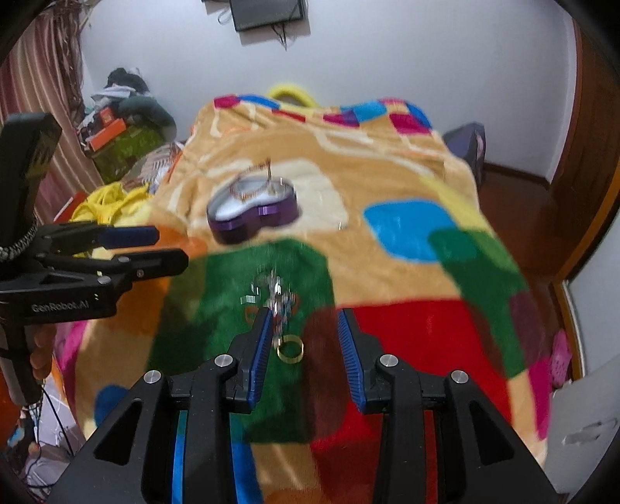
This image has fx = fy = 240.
Which of the spot at pixel (458, 361) or the spot at pixel (288, 298) is the shorter distance from the camera? the spot at pixel (458, 361)
Judging from the image, how far is the spot at pixel (288, 298) from the spot at pixel (338, 94)? (Unit: centimeters) Round it. 144 cm
How far would I have to move to get from the spot at pixel (460, 264) to the spot at pixel (360, 278) in a straight line? (Unit: centimeters) Round it. 10 cm
How far does the camera sit from the spot at pixel (360, 278)? (Unit: centimeters) Round it. 19 cm
